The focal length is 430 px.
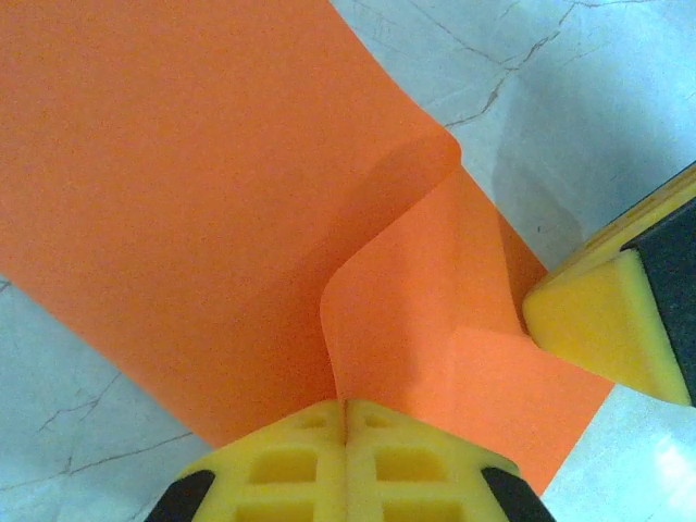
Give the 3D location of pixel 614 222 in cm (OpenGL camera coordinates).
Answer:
(7.9, 1.2, -12.3)

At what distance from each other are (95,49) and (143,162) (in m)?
0.025

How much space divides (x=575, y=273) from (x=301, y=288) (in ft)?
0.218

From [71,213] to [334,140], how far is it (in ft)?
0.198

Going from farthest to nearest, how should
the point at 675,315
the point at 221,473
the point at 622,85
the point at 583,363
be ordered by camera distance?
1. the point at 622,85
2. the point at 583,363
3. the point at 675,315
4. the point at 221,473

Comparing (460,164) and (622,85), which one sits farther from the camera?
(622,85)

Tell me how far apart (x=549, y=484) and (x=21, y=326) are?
143 millimetres

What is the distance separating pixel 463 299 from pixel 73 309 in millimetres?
93

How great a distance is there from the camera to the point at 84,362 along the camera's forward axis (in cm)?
8.7

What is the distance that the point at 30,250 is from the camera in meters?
0.085

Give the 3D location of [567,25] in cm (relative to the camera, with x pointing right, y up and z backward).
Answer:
(7.0, 7.4, -13.1)

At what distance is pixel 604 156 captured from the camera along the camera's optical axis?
0.135 metres

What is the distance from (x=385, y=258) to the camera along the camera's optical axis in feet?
0.334

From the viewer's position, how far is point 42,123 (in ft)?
0.281

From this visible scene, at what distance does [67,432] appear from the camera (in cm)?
8.6

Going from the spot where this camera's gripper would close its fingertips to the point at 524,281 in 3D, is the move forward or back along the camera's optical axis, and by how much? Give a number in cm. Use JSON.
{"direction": "forward", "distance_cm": 3.1}

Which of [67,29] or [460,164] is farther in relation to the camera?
[460,164]

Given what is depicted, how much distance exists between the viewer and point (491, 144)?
12.1 cm

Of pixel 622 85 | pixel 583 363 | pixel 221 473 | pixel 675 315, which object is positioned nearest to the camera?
pixel 221 473

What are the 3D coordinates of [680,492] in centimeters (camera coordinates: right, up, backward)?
(11.5, -7.8, -14.4)

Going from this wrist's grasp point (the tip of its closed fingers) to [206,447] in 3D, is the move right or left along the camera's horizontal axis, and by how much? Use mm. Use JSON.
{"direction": "left", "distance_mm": 31}

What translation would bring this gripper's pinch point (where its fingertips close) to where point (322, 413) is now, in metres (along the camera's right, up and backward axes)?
(-0.005, 0.006, 0.010)

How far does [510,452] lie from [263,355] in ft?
0.255

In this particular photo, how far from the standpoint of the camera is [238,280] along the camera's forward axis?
0.098m

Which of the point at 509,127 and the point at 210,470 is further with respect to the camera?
the point at 509,127

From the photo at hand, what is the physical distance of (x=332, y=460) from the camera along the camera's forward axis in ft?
0.217

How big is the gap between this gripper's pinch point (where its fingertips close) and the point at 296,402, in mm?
15
